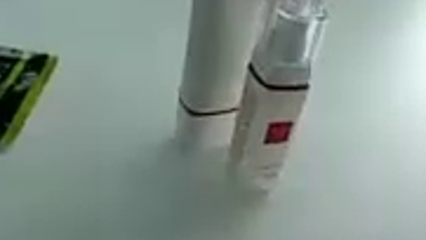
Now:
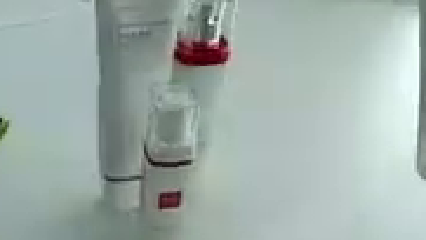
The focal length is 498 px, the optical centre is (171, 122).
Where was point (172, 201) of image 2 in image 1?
[281, 133]
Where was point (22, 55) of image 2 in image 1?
out of view
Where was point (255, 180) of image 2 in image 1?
[337, 119]
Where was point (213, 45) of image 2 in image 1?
out of view
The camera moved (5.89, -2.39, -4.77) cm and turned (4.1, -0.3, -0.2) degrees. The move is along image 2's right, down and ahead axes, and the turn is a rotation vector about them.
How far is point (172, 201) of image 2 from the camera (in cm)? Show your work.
In image 1: (281, 133)
Lens distortion: small
With the camera's turn undone = (281, 133) rotated by (-4.1, 0.3, 0.2) degrees = (284, 169)
Disparity in x = 284 − 172 = 112 px
Pixels from centre = 284 − 171 = 113 px
Depth = (focal length × move right − pixels from centre × move ahead) / disparity = (498 × 5.89 − 113 × (-4.77)) / 112 = (2933.22 − (-539.01)) / 112 = 3472.23 / 112 = 31.0 cm
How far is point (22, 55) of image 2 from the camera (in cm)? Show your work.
In image 1: out of view, so can't triangulate
Depth by eye ≈ 55.4 cm
